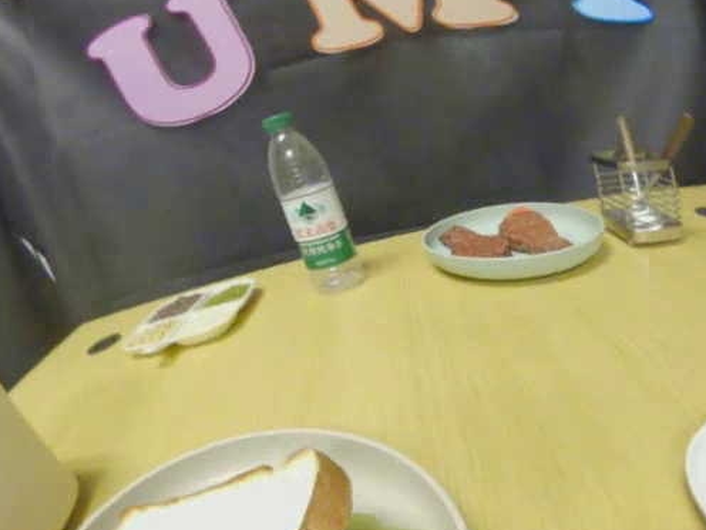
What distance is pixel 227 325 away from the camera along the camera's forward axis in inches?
20.48

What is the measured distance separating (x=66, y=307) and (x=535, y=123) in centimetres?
101.6

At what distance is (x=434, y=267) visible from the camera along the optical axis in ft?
1.880

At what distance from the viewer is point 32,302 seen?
2.610 ft

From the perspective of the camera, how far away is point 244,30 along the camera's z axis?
75.7 cm

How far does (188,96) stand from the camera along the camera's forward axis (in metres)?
0.811

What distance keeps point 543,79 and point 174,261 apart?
32.15 inches

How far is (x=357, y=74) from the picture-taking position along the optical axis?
77.7cm

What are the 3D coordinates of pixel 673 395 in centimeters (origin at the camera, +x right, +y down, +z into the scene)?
(21.2, 7.8, 24.1)

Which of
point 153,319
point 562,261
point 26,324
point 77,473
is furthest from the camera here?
point 26,324

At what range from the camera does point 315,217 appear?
534 millimetres

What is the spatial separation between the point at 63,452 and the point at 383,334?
333 millimetres

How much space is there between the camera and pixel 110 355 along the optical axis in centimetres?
55.5

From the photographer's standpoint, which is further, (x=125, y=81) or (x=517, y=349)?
(x=125, y=81)

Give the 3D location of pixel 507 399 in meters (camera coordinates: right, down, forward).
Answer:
(0.105, 0.096, 0.286)

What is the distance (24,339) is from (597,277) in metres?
0.958

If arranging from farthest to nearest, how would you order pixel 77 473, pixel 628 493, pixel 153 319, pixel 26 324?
pixel 26 324 → pixel 153 319 → pixel 77 473 → pixel 628 493

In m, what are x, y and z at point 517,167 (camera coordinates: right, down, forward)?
(0.298, -0.217, 0.806)

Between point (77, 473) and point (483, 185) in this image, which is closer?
point (77, 473)

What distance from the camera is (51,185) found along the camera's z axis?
0.831m

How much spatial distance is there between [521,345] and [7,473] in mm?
385

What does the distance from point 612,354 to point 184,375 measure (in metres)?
0.397

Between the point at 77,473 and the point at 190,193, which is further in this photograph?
the point at 190,193
